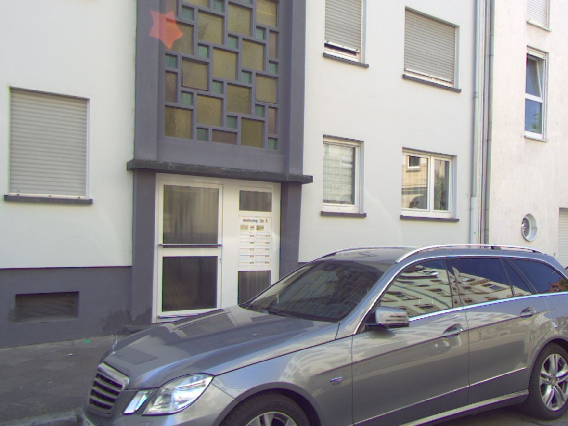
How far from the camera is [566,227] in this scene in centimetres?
1361

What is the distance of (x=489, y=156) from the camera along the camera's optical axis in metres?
11.3

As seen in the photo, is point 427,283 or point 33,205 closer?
point 427,283

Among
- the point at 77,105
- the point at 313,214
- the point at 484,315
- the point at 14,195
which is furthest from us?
the point at 313,214

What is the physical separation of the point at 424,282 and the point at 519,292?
88 cm

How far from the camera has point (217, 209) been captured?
7738 millimetres

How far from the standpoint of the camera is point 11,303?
6279 mm

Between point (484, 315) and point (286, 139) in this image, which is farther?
point (286, 139)

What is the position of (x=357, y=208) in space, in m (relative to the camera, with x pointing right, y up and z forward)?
(1.45, 0.09, 9.28)

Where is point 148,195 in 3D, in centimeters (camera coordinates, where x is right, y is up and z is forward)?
(-196, 24, 689)

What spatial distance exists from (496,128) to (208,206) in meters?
7.22

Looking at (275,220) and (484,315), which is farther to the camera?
(275,220)

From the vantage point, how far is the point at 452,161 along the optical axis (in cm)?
1072

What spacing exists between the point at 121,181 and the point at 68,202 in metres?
0.77

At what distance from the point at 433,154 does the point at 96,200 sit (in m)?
7.18

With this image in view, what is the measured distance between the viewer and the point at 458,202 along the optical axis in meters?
10.7

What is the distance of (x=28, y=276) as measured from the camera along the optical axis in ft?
20.8

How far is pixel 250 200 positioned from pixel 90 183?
329cm

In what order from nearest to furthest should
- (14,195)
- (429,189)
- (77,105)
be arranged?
(14,195) < (77,105) < (429,189)

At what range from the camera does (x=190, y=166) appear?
7.13m

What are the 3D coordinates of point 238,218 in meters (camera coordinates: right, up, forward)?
(-0.75, -0.09, 7.91)

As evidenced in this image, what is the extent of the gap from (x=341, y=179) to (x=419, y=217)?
2.03m

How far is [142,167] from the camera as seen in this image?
6.86 meters
